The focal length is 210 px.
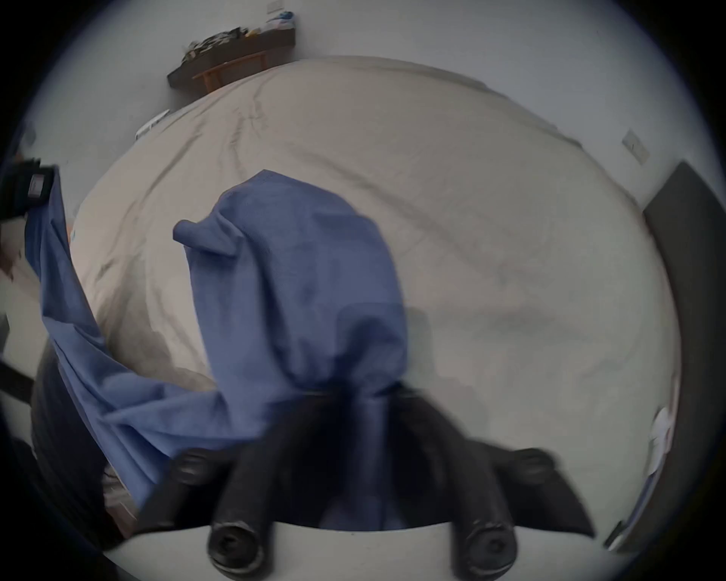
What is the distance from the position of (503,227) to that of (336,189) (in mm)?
148

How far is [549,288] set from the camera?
13.4 cm

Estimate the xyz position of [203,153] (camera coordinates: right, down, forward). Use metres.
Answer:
(-0.224, -0.194, 0.206)

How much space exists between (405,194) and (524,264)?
0.375 feet

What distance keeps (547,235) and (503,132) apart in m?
0.27

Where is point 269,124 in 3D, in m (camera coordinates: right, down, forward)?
(-0.135, -0.242, 0.231)

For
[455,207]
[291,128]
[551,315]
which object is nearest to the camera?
[551,315]

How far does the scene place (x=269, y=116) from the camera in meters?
0.24

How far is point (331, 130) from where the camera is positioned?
21.5 cm

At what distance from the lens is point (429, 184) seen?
17.4 cm

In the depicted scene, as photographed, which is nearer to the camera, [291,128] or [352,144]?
[352,144]

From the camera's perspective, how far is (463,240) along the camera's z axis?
14.8cm

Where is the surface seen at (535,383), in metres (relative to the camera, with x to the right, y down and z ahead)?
(0.118, 0.063, 0.106)

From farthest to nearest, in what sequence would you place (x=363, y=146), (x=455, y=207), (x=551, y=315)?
(x=363, y=146) > (x=455, y=207) > (x=551, y=315)

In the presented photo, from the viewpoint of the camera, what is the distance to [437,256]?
0.14 m

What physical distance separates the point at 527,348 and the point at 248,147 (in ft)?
1.12

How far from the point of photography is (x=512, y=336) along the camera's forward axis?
121 mm

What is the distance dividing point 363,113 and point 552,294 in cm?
32.4

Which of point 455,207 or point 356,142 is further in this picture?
point 356,142

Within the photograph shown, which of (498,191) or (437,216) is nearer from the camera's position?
(437,216)

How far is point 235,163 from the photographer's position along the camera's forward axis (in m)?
0.19

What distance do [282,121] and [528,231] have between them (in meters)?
0.34

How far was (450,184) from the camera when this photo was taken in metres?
0.18
